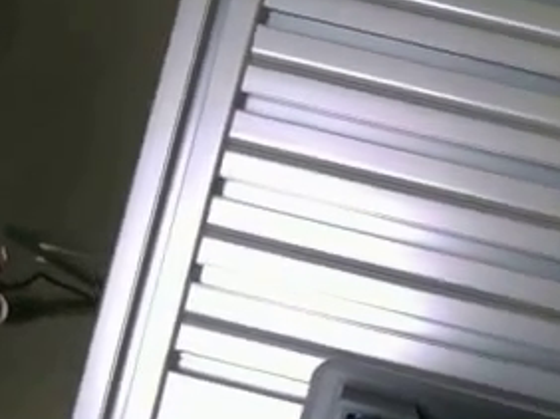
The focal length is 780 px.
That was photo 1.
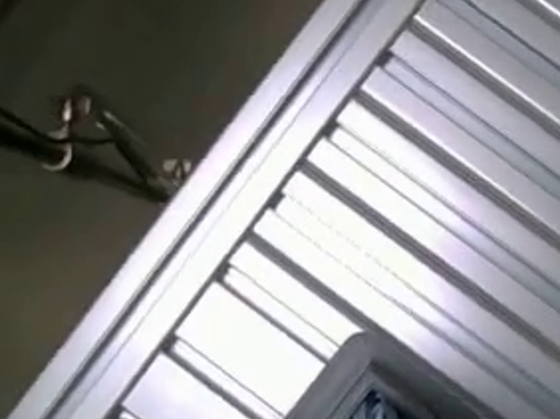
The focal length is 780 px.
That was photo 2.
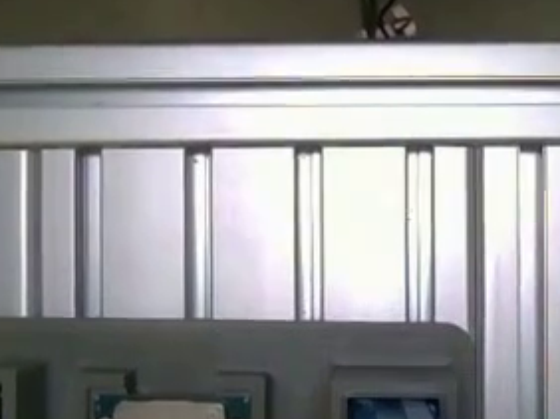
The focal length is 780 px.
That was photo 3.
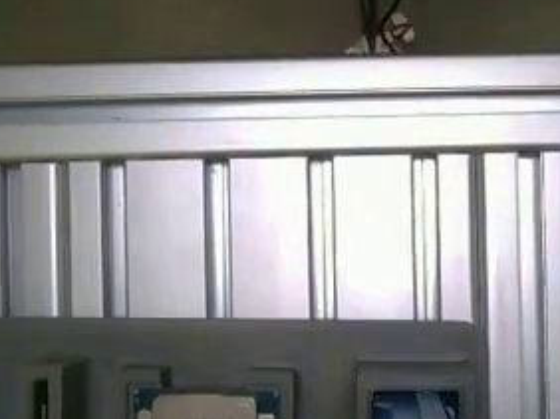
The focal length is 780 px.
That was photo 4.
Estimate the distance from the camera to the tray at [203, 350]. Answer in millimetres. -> 289 mm or so.
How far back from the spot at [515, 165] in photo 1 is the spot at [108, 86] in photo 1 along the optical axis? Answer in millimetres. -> 909 mm more distance.
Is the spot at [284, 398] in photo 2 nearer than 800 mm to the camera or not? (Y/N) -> Y
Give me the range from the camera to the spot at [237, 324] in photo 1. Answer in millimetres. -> The camera is 349 mm from the spot at [237, 324] in photo 1.
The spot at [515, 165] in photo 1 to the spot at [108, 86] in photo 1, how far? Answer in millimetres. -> About 992 mm.
